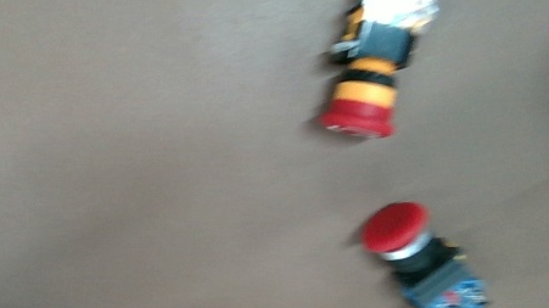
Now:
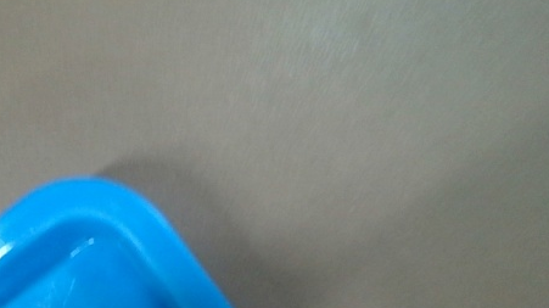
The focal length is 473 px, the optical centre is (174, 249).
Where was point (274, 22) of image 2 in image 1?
[70, 264]
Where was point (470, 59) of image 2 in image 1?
[175, 302]
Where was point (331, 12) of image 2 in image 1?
[103, 265]
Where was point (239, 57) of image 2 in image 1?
[48, 279]
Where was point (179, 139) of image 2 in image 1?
out of view
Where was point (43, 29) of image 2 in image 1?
out of view
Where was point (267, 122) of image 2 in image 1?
out of view
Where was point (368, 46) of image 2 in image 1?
[121, 287]
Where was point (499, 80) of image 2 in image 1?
out of view
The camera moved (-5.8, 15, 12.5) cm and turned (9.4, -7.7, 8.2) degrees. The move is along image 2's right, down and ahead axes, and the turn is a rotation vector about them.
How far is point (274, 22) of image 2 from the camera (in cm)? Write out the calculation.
Same point in image 1: (70, 264)
Lens distortion: small
With the camera's turn undone = (70, 264) rotated by (-9.4, 7.7, -8.2) degrees = (142, 352)
Parallax in y = 352 - 22 = 330 px
Pixels from centre = 352 - 249 = 103 px
Depth = (focal length * move down - pixels from centre * move ahead) / parallax = (473 * 15 - 103 * 12.5) / 330 = (7095 - 1287.5) / 330 = 5807.5 / 330 = 17.6 cm
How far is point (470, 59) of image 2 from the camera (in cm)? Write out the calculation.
Same point in image 1: (175, 302)
Lens distortion: small
With the camera's turn undone = (175, 302) rotated by (-9.4, 7.7, -8.2) degrees = (254, 378)
Parallax in y = 378 - 59 = 319 px
Pixels from centre = 378 - 249 = 129 px
Depth = (focal length * move down - pixels from centre * move ahead) / parallax = (473 * 15 - 129 * 12.5) / 319 = (7095 - 1612.5) / 319 = 5482.5 / 319 = 17.2 cm
